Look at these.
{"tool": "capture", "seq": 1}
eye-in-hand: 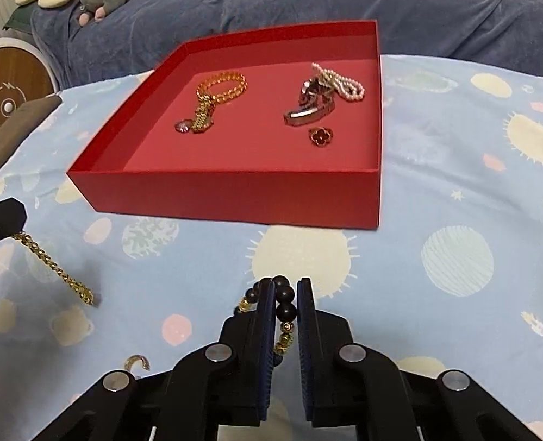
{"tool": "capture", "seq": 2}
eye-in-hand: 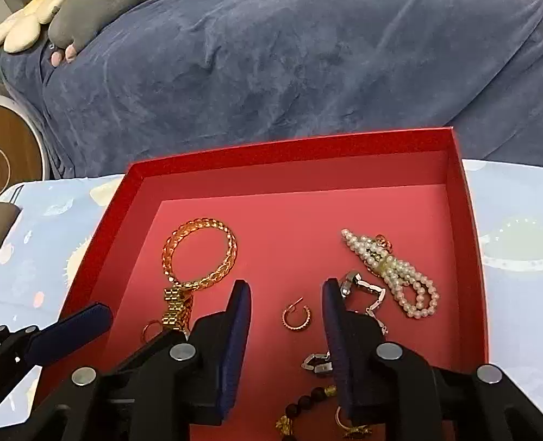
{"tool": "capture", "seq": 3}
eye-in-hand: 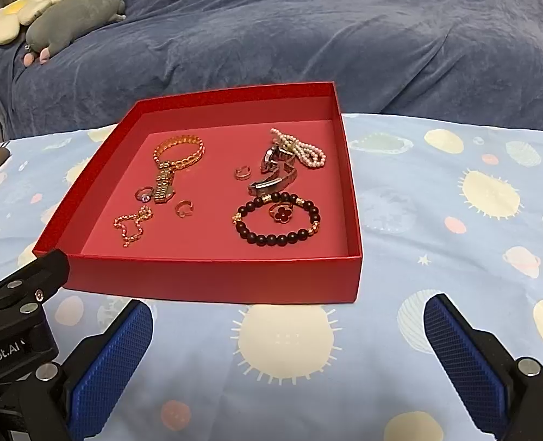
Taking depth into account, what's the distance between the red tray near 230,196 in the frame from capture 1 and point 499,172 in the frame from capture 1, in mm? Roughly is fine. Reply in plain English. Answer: I'd say 193 mm.
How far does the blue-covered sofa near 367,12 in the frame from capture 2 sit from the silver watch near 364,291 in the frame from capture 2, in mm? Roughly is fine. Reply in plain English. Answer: Approximately 517 mm.
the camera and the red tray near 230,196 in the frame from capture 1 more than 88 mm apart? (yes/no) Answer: yes
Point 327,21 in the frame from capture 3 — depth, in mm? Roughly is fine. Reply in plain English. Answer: I'd estimate 700 mm.
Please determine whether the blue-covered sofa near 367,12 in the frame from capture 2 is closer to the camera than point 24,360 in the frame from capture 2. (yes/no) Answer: no
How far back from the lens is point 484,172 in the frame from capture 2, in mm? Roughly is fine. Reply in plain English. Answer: Its depth is about 197 mm.
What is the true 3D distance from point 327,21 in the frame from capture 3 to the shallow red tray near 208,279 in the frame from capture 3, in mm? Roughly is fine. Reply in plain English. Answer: Estimated: 736 mm.
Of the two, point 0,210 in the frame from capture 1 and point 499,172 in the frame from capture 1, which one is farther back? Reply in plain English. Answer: Point 499,172 in the frame from capture 1, it's more distant.
